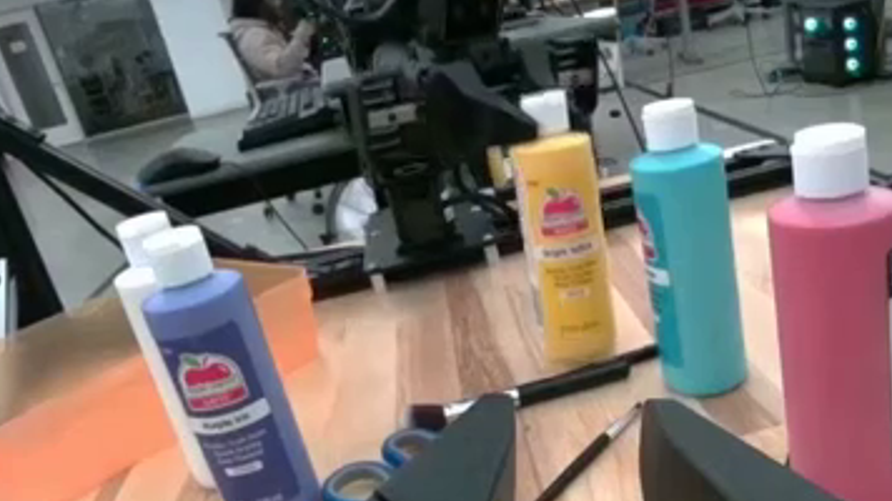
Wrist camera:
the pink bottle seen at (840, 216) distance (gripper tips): 22.5 cm
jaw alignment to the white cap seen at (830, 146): right by 10.9 cm; up by 0.1 cm
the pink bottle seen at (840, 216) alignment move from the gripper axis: right by 11.2 cm; down by 2.2 cm
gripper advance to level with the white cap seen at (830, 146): 20.3 cm
